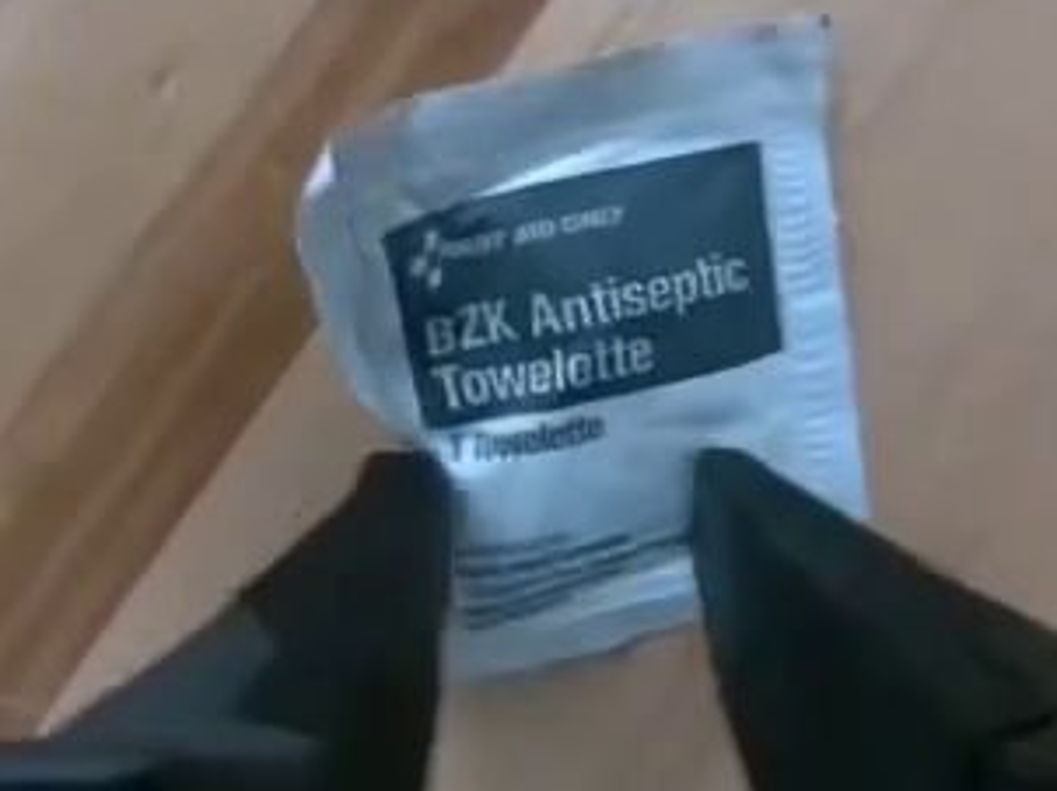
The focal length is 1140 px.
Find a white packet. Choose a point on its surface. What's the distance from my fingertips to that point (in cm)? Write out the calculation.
Where the fingertips would meet: pixel (582, 515), depth: about 11.0 cm
White packet: pixel (565, 225), depth: about 8.3 cm
Forward = object depth - fingertip depth = 8.3 - 11.0 = -2.7 cm
Right of the fingertips: about -0.4 cm
Down from the fingertips: about -2.6 cm
Distance = sqrt(forward^2 + right^2 + down^2) = sqrt((-2.7)^2 + (-0.4)^2 + (-2.6)^2) = 3.8 cm
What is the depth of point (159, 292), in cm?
7.5
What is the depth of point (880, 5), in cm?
7.5
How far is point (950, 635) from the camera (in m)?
0.069
